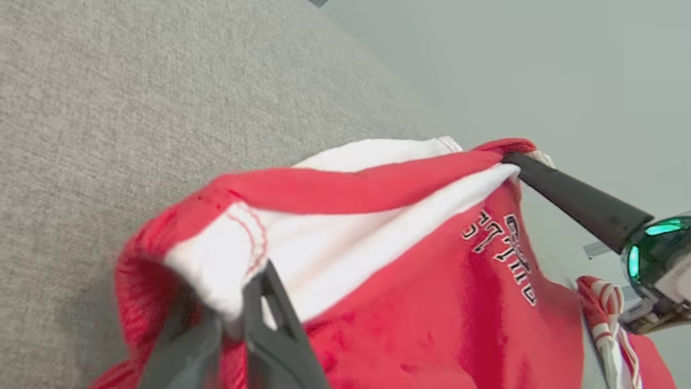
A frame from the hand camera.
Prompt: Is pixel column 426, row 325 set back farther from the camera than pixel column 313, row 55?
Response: No

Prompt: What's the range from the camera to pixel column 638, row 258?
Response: 0.268 m

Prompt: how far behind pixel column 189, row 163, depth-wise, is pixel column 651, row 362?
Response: 0.317 m

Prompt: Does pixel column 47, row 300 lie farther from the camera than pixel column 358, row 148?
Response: No

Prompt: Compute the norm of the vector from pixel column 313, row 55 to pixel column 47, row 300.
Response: 0.211 m

